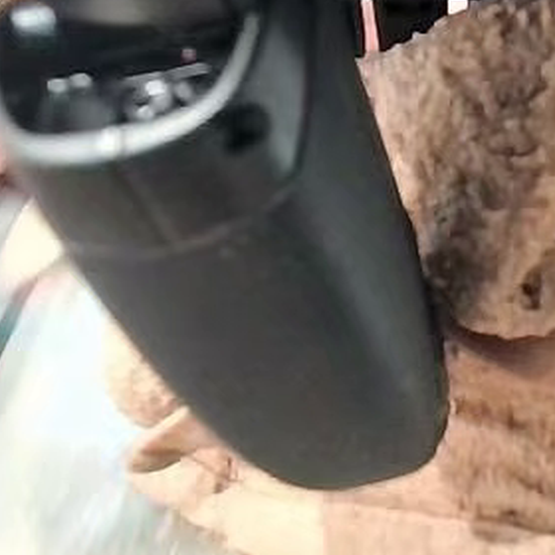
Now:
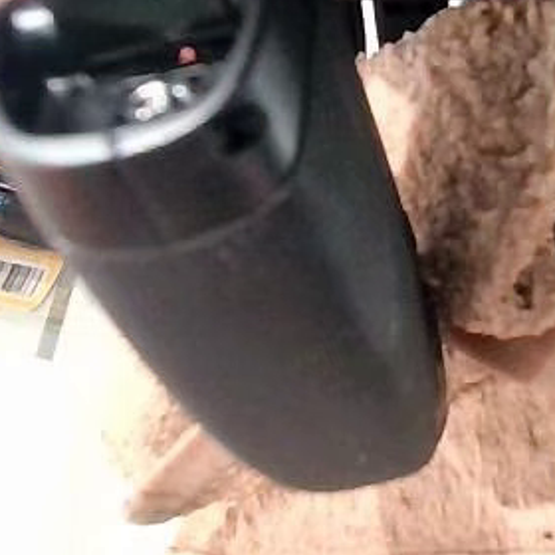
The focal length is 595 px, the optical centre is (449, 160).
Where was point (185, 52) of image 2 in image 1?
moved
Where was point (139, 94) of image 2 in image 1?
moved
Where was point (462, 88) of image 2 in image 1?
moved
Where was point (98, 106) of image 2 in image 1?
on the gripper
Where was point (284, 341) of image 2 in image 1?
on the gripper
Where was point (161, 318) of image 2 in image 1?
on the gripper
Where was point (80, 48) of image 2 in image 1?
on the gripper
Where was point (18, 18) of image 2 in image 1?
on the gripper
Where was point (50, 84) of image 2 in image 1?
on the gripper
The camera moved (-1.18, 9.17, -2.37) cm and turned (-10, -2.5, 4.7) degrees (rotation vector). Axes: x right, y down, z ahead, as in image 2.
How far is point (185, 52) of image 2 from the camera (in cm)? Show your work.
Match in image 1: it moved, so can't triangulate
Depth by eye ≈ 5.6 cm
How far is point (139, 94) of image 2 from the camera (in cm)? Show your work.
Match in image 1: it moved, so can't triangulate
Depth by eye ≈ 5.4 cm
